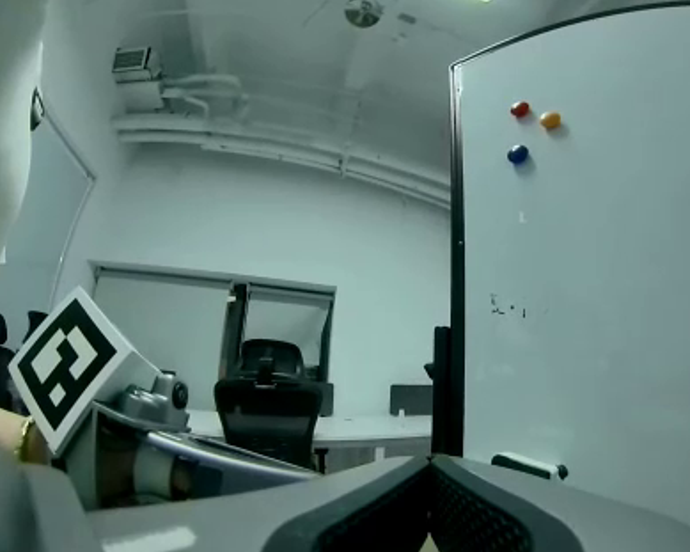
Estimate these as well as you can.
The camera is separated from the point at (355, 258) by 2.38 metres.
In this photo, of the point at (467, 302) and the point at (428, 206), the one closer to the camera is the point at (467, 302).
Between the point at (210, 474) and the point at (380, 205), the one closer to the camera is the point at (210, 474).
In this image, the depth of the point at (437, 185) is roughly 2.35 metres.
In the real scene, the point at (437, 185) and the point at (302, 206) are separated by 1.20 metres, point to point.
